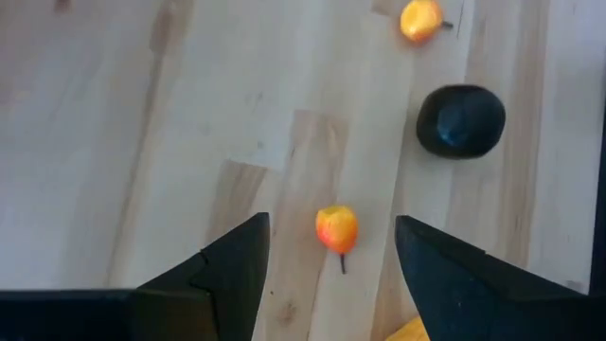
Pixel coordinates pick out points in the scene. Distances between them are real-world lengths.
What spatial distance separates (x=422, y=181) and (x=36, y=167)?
271 millimetres

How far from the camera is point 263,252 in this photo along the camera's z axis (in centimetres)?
9.6

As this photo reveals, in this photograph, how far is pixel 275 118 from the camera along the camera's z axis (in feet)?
0.739

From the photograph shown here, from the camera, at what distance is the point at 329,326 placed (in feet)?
0.723

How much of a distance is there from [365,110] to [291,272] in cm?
13.4

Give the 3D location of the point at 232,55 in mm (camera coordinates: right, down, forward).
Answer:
(-53, -86, 224)

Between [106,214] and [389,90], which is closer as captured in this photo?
[106,214]

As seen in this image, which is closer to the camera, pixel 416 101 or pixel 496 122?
pixel 496 122

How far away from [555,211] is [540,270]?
5.2 centimetres

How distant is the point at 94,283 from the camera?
0.198 m

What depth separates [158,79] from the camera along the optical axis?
21.4cm

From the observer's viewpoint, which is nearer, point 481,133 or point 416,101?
point 481,133

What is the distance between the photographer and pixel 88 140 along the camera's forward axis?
203mm

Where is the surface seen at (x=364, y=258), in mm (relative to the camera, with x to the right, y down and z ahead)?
(44, 63, 228)

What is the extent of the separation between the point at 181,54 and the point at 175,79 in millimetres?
19

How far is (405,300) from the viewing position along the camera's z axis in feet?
0.758

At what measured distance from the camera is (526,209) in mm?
254
